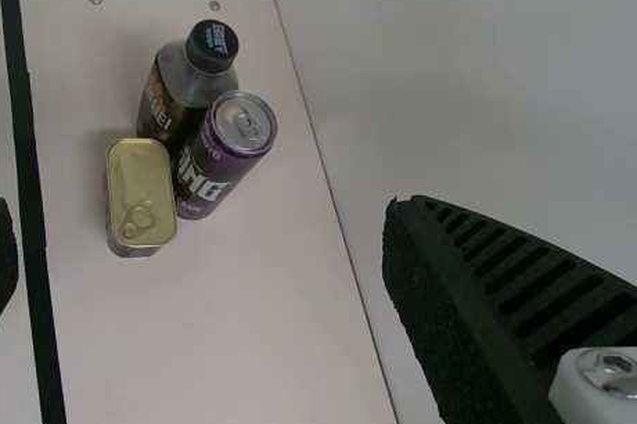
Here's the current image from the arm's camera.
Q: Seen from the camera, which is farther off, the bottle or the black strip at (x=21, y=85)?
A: black strip
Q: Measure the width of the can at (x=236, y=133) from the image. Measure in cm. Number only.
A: 4.9
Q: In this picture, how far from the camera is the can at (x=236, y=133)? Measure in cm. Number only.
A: 41.0
